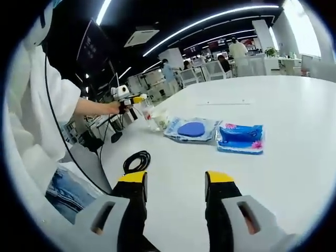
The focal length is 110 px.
[request] In the actual world, point <97, 54> is how far from the blue packet at <240, 138>?
[reply] ~949 millimetres
[request] Can you tell how far the blue packet at <240, 138> is from the camera?
[reply] ~256 millimetres
[request] Give the 3D distance separating point <222, 106> and point <163, 126>.
[reply] ~285 millimetres
[request] Depth reading at point <237, 90>?
[reply] ~567 millimetres
[request] Find the depth of point <97, 54>.
[reply] ~539 millimetres
